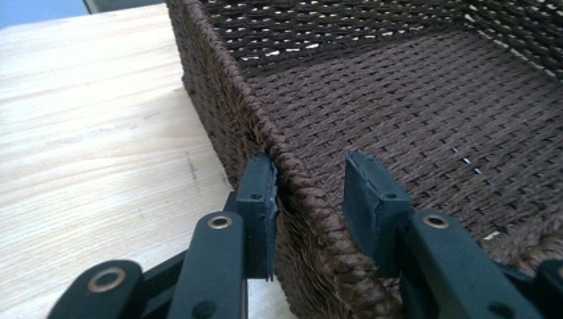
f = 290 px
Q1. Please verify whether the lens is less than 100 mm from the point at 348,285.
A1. Yes

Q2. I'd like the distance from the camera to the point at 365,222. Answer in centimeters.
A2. 8.4 cm

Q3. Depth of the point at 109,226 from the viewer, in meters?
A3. 0.200 m

